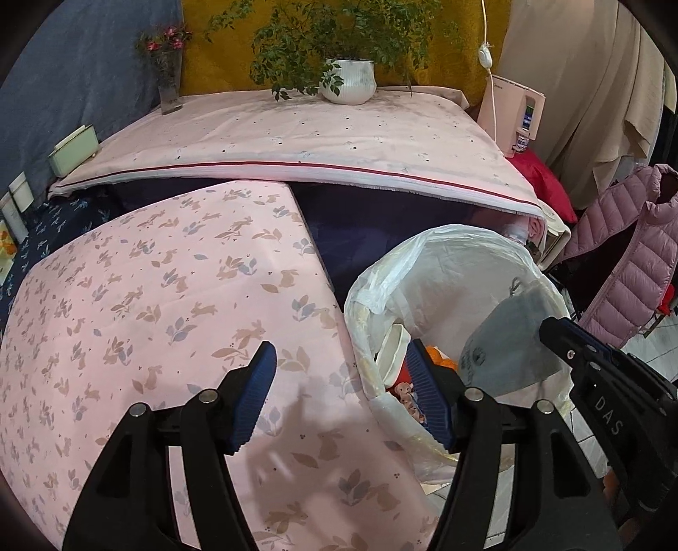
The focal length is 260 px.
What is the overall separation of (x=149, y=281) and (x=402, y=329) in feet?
1.05

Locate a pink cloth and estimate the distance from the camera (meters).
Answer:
(296, 140), 0.404 meters

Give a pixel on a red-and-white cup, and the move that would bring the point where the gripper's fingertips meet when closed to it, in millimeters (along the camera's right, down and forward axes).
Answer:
(391, 352), offset (66, 63, 188)

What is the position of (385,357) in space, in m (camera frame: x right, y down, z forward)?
(0.058, 0.105, 0.319)

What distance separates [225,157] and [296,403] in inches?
15.03

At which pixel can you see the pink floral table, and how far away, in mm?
(148, 305), 225 mm

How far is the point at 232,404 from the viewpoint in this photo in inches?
2.84

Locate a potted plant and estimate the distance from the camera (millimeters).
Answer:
[348, 80], 549 millimeters

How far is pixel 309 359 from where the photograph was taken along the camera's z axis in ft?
0.65

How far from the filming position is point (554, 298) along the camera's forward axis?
22.7 cm

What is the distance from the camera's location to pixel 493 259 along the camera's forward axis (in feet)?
0.93

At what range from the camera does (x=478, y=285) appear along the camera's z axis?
0.32 m

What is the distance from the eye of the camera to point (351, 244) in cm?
66.8

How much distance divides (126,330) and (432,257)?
35.6 cm

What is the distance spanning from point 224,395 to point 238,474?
0.12 m

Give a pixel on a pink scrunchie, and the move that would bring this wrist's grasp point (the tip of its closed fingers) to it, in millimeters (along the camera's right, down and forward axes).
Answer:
[406, 396], offset (83, 116, 162)

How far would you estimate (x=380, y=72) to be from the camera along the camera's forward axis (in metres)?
0.69

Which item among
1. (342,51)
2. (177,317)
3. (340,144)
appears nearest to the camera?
(177,317)

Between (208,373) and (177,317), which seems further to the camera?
(177,317)

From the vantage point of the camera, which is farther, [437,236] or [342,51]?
[342,51]

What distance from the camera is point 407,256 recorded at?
251 millimetres

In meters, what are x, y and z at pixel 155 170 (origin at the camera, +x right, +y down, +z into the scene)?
(-0.356, -0.201, 0.381)
